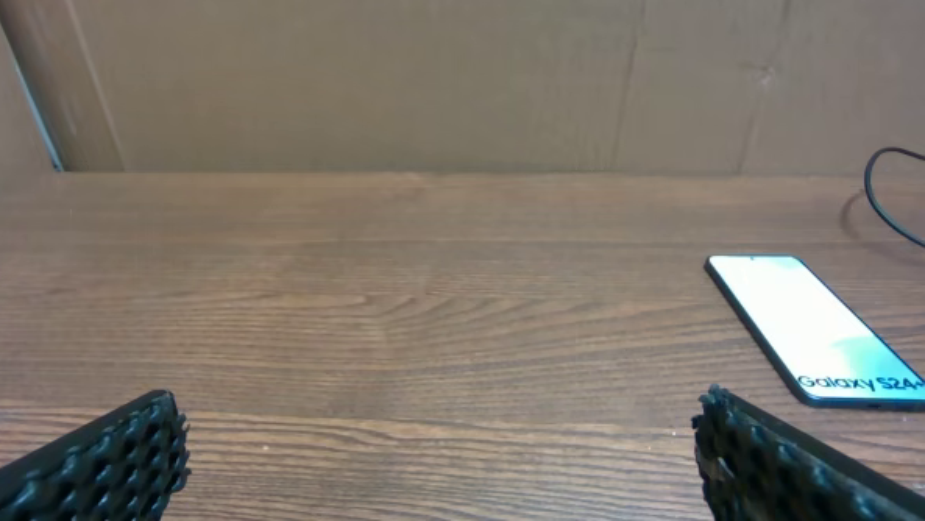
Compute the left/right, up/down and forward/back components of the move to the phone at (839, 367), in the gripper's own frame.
10.0 inches to the right, 5.3 inches down, 6.8 inches forward
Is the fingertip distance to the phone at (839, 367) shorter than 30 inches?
Yes
